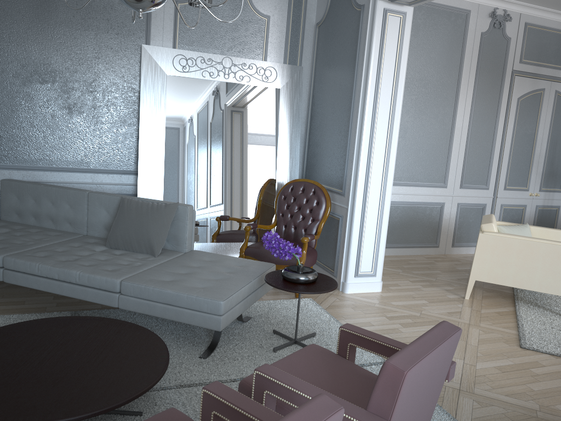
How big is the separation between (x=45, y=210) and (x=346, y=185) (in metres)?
2.25

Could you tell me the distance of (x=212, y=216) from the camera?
415cm

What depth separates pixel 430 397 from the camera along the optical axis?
157cm

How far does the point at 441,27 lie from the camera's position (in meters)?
4.89

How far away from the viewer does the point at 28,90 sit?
144 inches

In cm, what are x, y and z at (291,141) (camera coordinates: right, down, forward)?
(10, -54, 436)

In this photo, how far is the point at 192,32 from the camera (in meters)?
4.02

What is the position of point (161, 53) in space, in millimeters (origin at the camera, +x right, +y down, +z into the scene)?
(-958, -1194, 3906)

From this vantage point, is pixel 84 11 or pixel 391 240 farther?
pixel 391 240

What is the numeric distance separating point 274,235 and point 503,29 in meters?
3.89

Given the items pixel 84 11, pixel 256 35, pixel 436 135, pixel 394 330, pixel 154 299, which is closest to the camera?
pixel 154 299

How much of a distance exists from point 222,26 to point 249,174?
127cm

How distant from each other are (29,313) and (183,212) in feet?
3.59

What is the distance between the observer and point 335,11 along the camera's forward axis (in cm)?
404

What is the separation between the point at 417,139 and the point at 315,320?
8.59 ft

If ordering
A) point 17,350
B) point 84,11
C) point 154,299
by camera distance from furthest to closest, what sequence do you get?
point 84,11 > point 154,299 > point 17,350

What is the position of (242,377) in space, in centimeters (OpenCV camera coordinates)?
(-19, 85, 237)

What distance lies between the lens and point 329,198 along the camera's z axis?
12.8ft

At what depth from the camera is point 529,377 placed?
2643mm

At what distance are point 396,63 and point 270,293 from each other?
195 cm

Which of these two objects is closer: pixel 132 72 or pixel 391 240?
pixel 132 72

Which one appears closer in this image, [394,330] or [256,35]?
[394,330]

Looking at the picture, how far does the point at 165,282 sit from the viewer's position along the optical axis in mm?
2590
